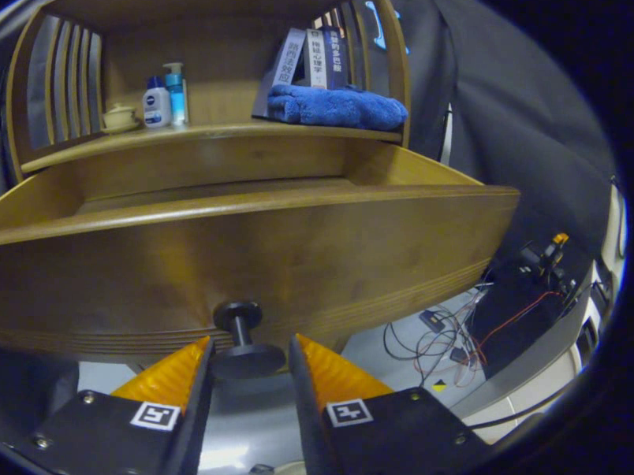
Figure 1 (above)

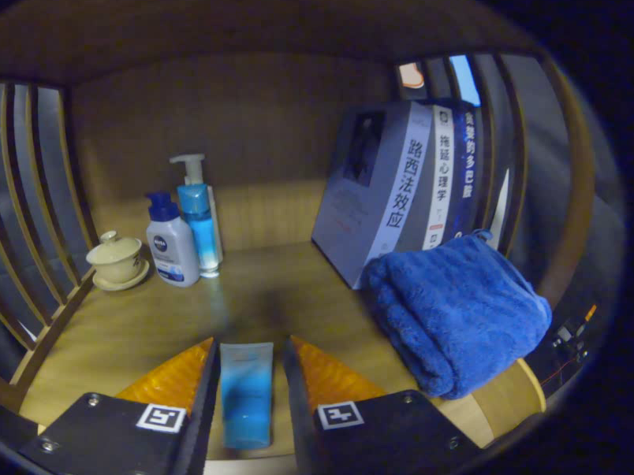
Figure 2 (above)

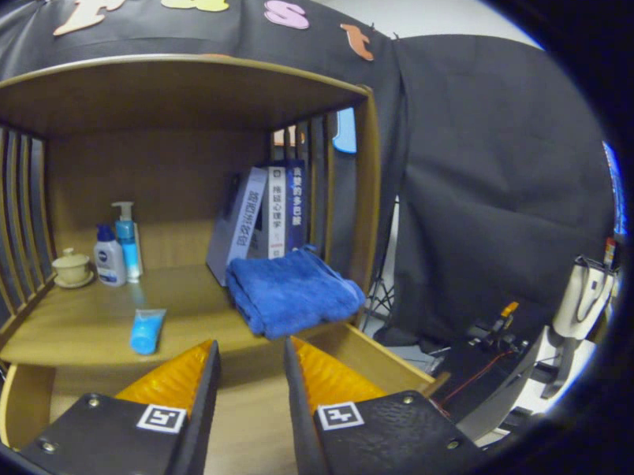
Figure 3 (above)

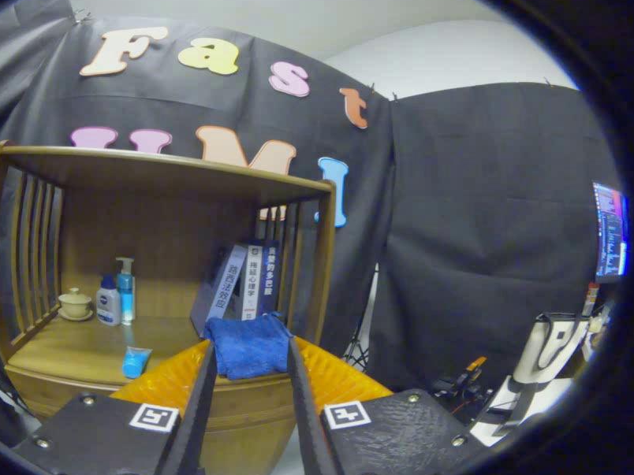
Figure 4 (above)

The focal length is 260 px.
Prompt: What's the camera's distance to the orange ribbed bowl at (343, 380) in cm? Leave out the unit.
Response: 9.7

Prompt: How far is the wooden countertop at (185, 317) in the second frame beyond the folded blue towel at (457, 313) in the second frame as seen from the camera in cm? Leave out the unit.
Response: 6.4

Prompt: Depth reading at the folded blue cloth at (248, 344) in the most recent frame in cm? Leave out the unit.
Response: 39.1

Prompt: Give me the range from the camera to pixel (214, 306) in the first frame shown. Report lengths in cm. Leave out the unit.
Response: 13.0

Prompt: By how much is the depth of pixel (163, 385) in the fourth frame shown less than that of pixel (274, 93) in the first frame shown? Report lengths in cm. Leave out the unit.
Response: 27.6

